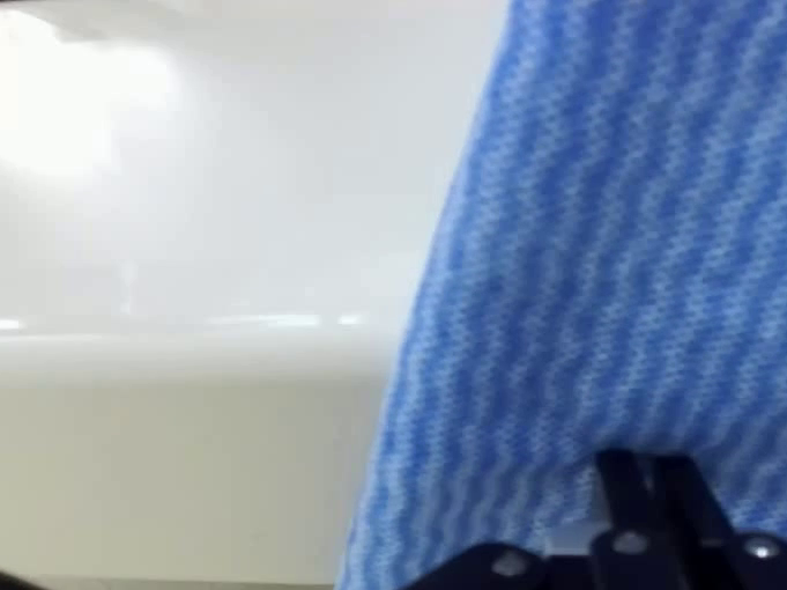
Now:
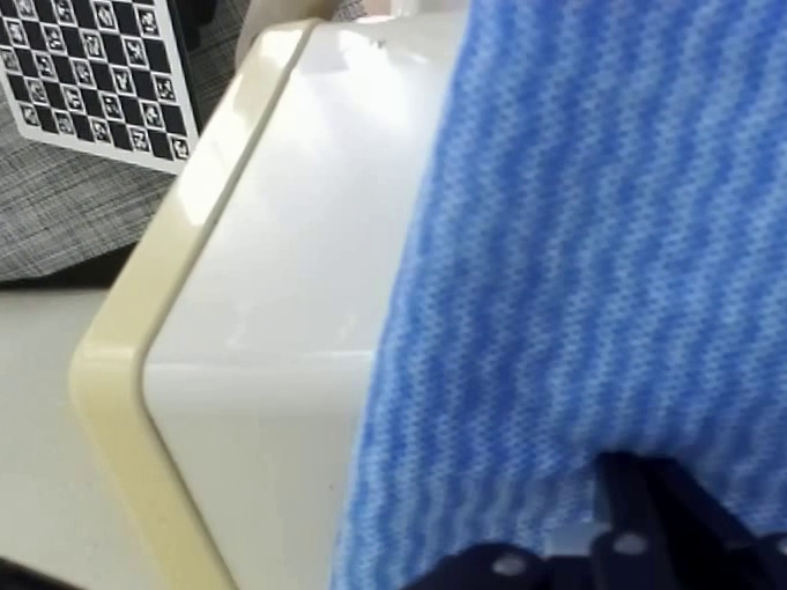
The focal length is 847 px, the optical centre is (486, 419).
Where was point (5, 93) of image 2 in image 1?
out of view
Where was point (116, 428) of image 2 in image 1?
out of view
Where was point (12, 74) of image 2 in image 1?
out of view
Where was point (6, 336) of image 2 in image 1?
out of view
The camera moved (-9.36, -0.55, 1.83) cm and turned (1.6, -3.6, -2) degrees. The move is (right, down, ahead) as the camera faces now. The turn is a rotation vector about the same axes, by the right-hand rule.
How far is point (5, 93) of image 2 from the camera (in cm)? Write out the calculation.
Match in image 1: out of view, so can't triangulate
Estimated depth ≈ 63.9 cm
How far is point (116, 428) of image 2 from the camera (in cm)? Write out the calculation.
Match in image 1: out of view, so can't triangulate
Estimated depth ≈ 19.2 cm
